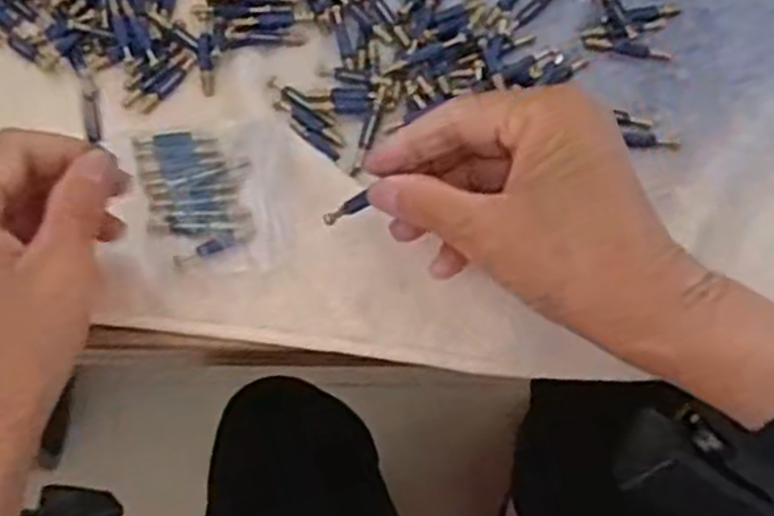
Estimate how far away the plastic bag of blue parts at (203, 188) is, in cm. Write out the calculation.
Opposite edges: (119, 157), (287, 157)
Actual size ~ 7.6 cm
Apparent size = 287 - 119 = 168 px
Focal length ~ 850 px
Depth = focal length * actual size / apparent size = 850 * 7.6 / 168 = 38.5 cm
